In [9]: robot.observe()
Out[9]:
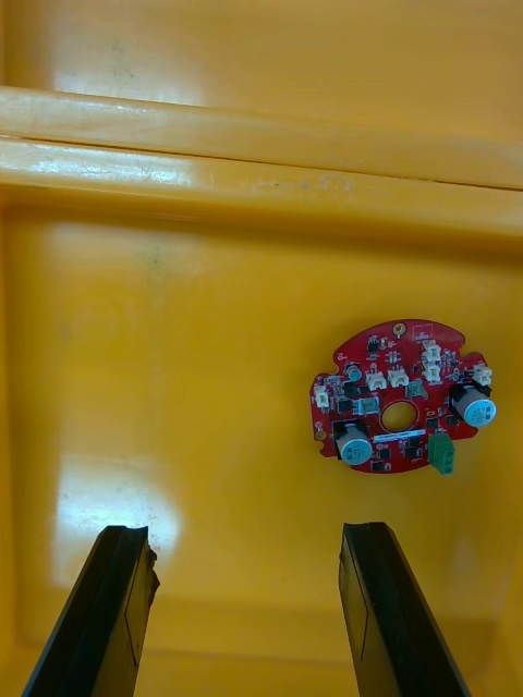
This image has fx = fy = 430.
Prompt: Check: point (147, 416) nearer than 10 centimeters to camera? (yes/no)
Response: no

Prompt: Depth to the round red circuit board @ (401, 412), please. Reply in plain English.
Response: The scene depth at the round red circuit board @ (401, 412) is 22.5 centimeters.

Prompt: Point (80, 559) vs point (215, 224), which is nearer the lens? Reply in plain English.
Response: Weighing point (80, 559) against point (215, 224) for camera distance, the nearer is point (215, 224).

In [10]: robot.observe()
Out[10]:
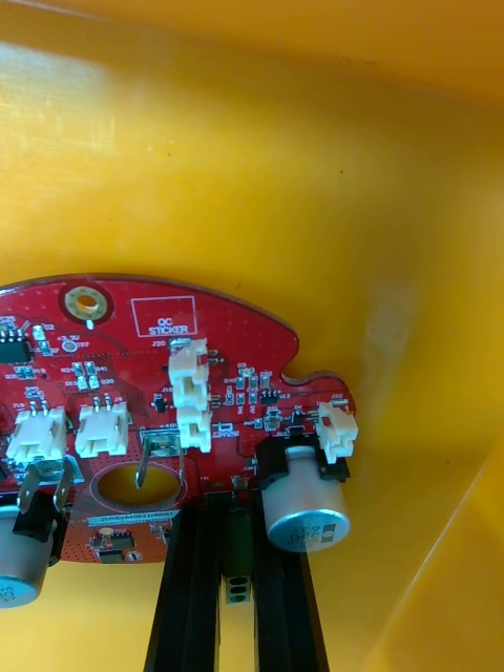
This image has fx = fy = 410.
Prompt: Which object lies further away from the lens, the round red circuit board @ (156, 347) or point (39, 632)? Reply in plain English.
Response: Measured from the camera, the farther of the round red circuit board @ (156, 347) and point (39, 632) is point (39, 632).

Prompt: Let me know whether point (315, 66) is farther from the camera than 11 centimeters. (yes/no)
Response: no

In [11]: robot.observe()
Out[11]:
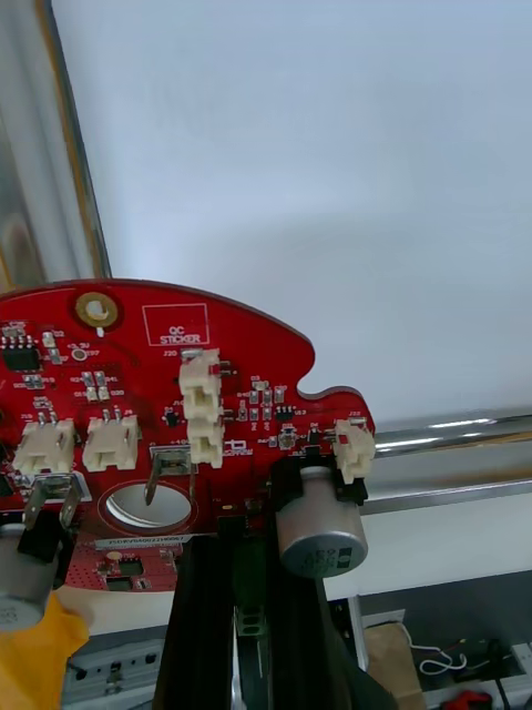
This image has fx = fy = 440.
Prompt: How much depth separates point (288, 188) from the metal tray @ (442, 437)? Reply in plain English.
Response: Relative to the camera, the metal tray @ (442, 437) is deeper than point (288, 188) by 7.3 centimeters.

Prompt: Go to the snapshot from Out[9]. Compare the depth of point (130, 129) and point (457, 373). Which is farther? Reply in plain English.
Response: Given point (130, 129) and point (457, 373), the farther one from the lens is point (457, 373).

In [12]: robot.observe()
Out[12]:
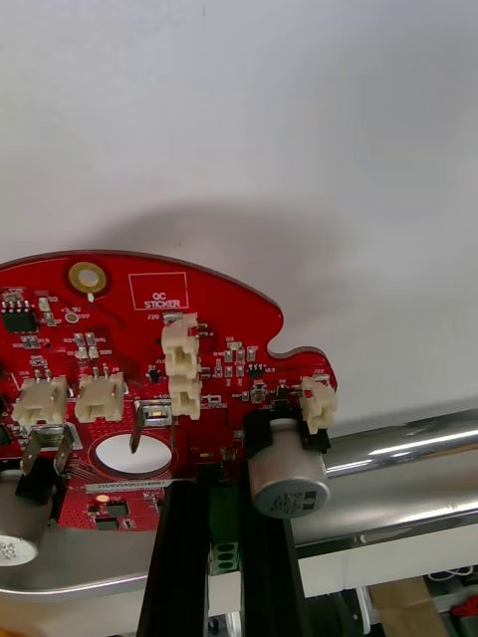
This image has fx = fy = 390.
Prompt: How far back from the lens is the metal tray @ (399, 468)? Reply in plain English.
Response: Measured from the camera, the metal tray @ (399, 468) is 14.8 centimeters away.

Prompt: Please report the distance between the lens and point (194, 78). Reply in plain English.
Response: Point (194, 78) is at a depth of 8.1 centimeters.

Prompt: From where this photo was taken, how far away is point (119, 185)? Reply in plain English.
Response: Point (119, 185) appears at a camera distance of 9.1 centimeters.

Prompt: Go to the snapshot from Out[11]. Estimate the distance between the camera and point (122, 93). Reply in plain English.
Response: In camera coordinates, point (122, 93) has a depth of 13.5 centimeters.

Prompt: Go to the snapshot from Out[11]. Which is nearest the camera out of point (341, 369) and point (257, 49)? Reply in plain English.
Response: Of point (341, 369) and point (257, 49), the camera is closer to point (257, 49).

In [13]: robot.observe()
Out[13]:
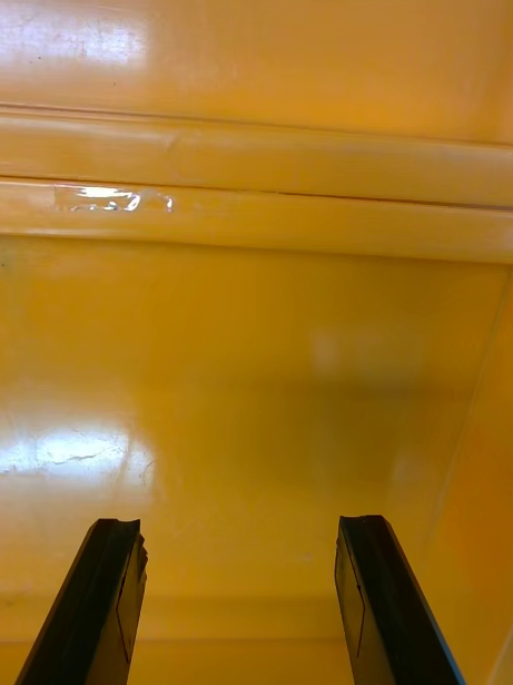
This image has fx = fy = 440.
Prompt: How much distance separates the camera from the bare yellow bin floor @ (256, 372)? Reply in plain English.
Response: The bare yellow bin floor @ (256, 372) has a depth from the camera of 20.8 centimeters.

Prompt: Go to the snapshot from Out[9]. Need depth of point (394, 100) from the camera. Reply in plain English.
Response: The estimated depth of point (394, 100) from the camera is 19.5 centimeters.

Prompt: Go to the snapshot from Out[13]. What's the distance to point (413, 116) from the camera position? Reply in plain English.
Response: Along the camera's viewing axis, point (413, 116) is 16.8 centimeters out.

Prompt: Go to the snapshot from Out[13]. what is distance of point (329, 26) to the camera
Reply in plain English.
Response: The depth of point (329, 26) is 15.3 centimeters.

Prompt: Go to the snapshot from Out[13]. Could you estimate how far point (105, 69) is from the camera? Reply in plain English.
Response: Looking through the camera, point (105, 69) is about 15.3 centimeters away.

